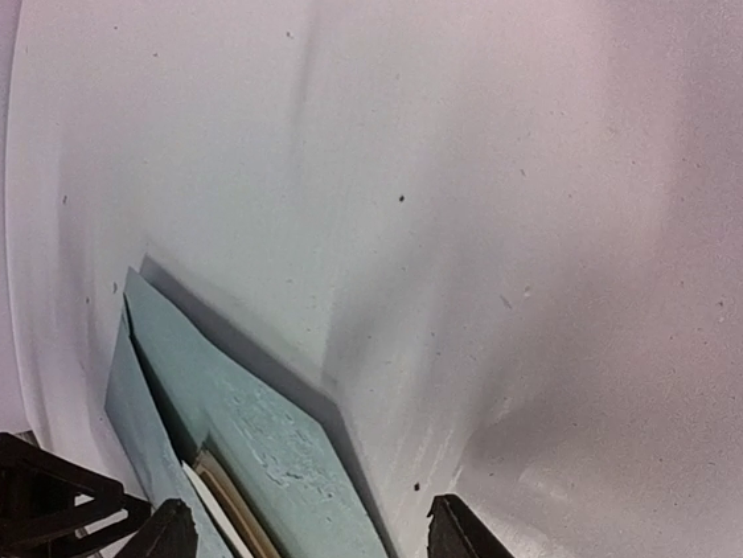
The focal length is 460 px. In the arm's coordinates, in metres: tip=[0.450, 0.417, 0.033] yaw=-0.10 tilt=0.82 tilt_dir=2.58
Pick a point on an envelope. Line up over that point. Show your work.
Envelope: at (284, 463)
Spot straight below the gripper: (393, 470)
Offset right in the picture ≈ -0.044 m
Offset up in the picture ≈ -0.013 m
Picture right, in the arm's axes = (cos(yaw), sin(yaw)) = (cos(-0.10), sin(-0.10)) = (0.995, -0.100)
Picture up, in the arm's axes = (-sin(yaw), cos(yaw)) = (0.100, 0.995)
Move = offset right * picture right + offset up * picture up = -0.044 * (0.995, -0.100) + (-0.013) * (0.100, 0.995) = (-0.045, -0.009) m
Goal = tip + move = (0.450, 0.417) + (-0.045, -0.009) = (0.405, 0.408) m
Length of the move = sqrt((-0.045)^2 + (-0.009)^2) = 0.046 m
Lined up before the move (within 0.02 m)? 0.046 >= 0.02, so no
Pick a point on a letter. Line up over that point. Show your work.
Letter: at (239, 511)
Spot straight below the gripper: (393, 470)
Offset right in the picture ≈ -0.065 m
Offset up in the picture ≈ -0.042 m
Picture right, in the arm's axes = (cos(yaw), sin(yaw)) = (cos(-0.10), sin(-0.10)) = (0.995, -0.100)
Picture up, in the arm's axes = (-sin(yaw), cos(yaw)) = (0.100, 0.995)
Move = offset right * picture right + offset up * picture up = -0.065 * (0.995, -0.100) + (-0.042) * (0.100, 0.995) = (-0.069, -0.035) m
Goal = tip + move = (0.450, 0.417) + (-0.069, -0.035) = (0.381, 0.382) m
Length of the move = sqrt((-0.069)^2 + (-0.035)^2) = 0.077 m
Lined up before the move (within 0.02 m)? 0.077 >= 0.02, so no
